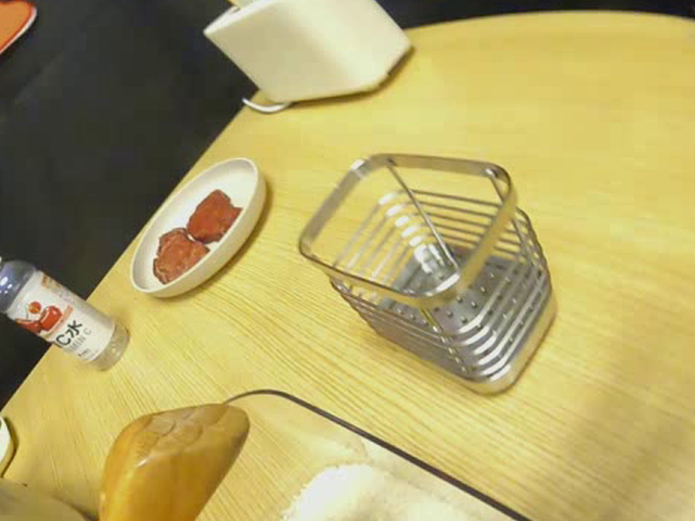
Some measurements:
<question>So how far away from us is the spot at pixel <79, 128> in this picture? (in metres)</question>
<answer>about 0.62 m</answer>
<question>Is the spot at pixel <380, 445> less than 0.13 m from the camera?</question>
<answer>no</answer>
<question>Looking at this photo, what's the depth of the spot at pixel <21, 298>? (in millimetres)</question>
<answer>about 385 mm</answer>
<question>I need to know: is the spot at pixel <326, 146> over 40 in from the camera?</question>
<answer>no</answer>
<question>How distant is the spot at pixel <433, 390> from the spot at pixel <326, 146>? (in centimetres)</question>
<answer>about 36 cm</answer>
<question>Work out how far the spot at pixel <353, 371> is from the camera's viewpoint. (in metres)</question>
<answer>about 0.31 m</answer>
